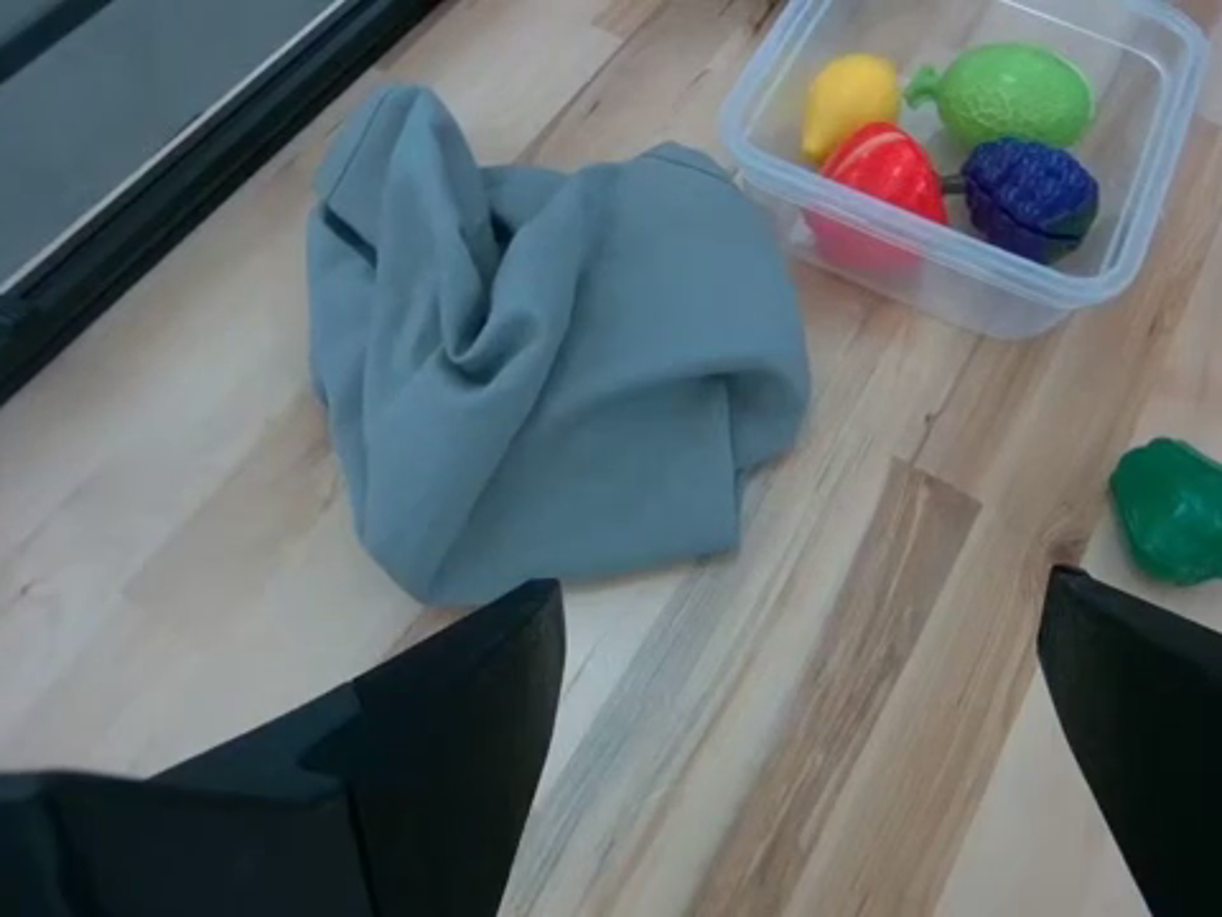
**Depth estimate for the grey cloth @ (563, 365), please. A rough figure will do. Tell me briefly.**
The grey cloth @ (563, 365) is at a depth of 0.29 metres.

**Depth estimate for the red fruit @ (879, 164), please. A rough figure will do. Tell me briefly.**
The red fruit @ (879, 164) is at a depth of 0.33 metres.

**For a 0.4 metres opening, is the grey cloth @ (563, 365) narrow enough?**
yes

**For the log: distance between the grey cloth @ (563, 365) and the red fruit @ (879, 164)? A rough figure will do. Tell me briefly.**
The grey cloth @ (563, 365) and the red fruit @ (879, 164) are 0.15 metres apart.

